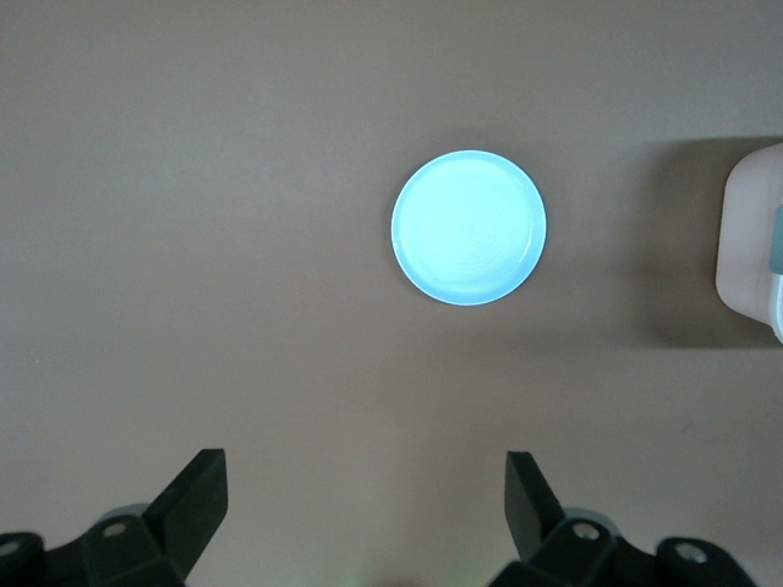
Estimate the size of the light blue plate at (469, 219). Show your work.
Actual size ≈ 18.4 cm
Edge pixels: (468, 151), (468, 305)
Apparent size = 305 - 151 = 154 px
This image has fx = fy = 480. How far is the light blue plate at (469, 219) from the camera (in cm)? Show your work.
Distance = focal length * actual size / apparent size = 480 * 18.4 / 154 = 57.4 cm
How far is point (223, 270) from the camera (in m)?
0.611
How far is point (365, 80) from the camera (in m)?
0.560
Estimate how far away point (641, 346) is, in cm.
60.4
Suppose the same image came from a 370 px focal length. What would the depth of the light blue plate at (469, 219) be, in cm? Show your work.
Distance = focal length * actual size / apparent size = 370 * 18.4 / 154 = 44.2 cm
